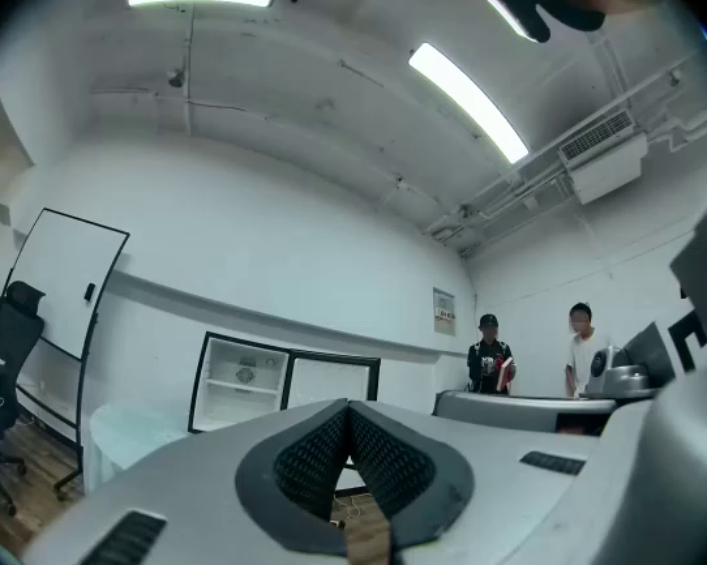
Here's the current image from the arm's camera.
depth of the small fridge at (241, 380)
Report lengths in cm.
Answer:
89
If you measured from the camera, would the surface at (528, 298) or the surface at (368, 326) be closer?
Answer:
surface at (368, 326)
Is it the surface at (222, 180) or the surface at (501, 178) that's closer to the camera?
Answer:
surface at (222, 180)
